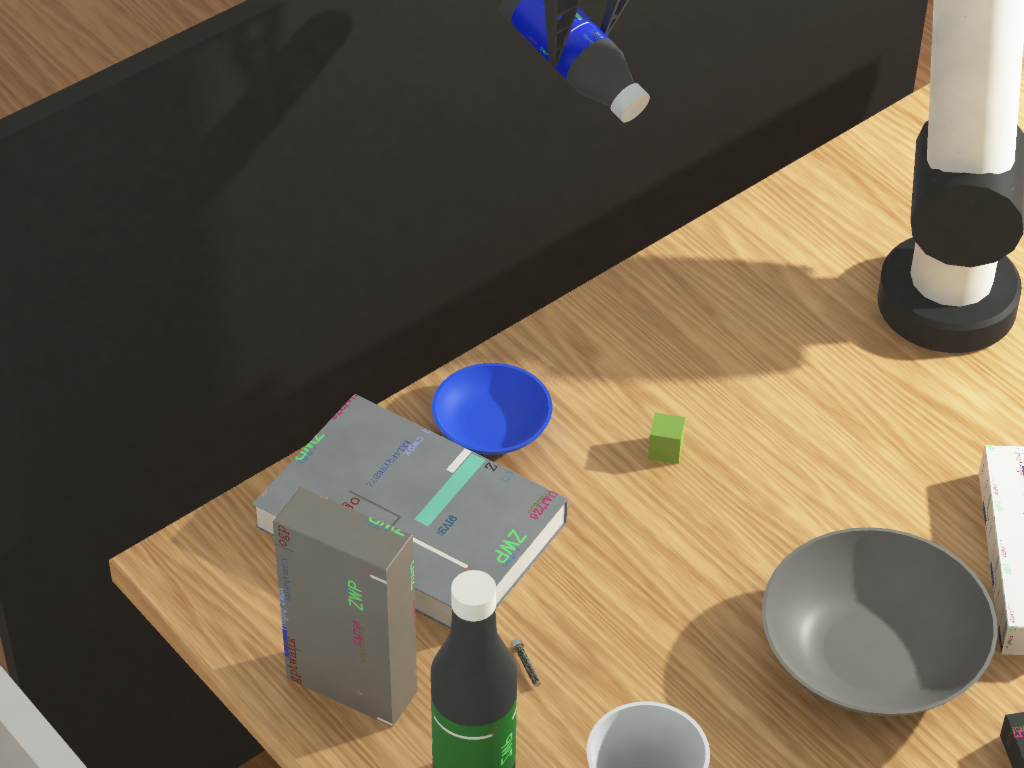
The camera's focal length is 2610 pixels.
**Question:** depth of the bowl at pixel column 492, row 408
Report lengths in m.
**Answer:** 2.16 m.

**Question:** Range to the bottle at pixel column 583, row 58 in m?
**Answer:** 2.08 m.

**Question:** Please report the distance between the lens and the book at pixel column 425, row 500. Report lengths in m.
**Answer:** 2.06 m.

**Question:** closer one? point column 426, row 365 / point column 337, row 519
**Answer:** Point column 337, row 519.

